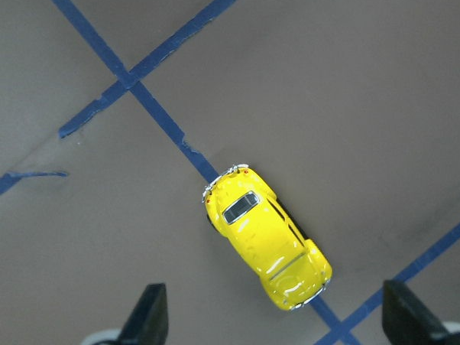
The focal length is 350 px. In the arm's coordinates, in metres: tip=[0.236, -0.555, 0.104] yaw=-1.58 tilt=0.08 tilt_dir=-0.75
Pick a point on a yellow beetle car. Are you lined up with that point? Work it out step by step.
Yellow beetle car: pixel (245, 211)
Going straight down, the gripper lands at: (259, 248)
Gap right in the image ≈ -0.008 m
Gap up in the image ≈ 0.024 m
Image right, in the arm's axes = (cos(yaw), sin(yaw)) = (cos(-1.58), sin(-1.58)) = (-0.009, -1.000)
Image up, in the arm's axes = (-sin(yaw), cos(yaw)) = (1.000, -0.009)
Move = gap right × image right + gap up × image up = -0.008 × (-0.009, -1.000) + 0.024 × (1.000, -0.009) = (0.024, 0.008) m
Goal = tip + move = (0.236, -0.555) + (0.024, 0.008) = (0.260, -0.547) m
Distance to move = √(0.024² + 0.008²) = 0.025 m
Lined up (within 0.02 m)? 0.025 ≥ 0.02, so no
